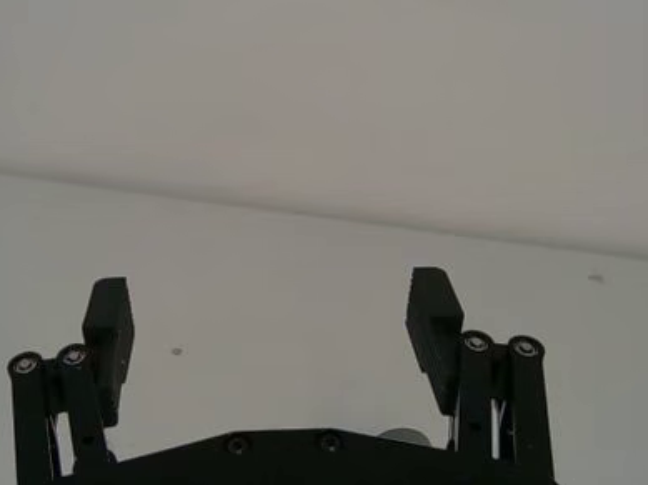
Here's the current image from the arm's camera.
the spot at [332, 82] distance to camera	45.0 centimetres
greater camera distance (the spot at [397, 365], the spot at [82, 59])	the spot at [82, 59]
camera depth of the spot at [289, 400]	34.1 centimetres
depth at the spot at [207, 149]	49.4 centimetres
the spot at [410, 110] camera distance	45.4 centimetres
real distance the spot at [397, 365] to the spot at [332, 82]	19.7 centimetres
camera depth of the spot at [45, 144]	51.2 centimetres
